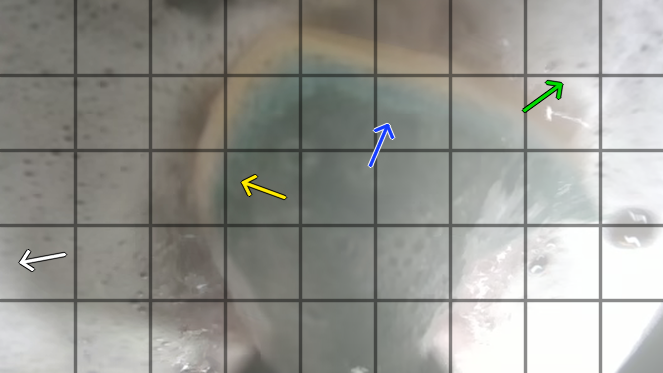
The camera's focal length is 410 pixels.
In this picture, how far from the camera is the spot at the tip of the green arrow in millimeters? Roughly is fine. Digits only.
67
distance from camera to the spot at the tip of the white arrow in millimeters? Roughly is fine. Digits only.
64
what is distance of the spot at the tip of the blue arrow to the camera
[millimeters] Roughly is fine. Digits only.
60
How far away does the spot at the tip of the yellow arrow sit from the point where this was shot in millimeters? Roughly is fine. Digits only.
63
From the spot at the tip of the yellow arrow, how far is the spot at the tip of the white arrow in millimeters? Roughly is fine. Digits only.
37
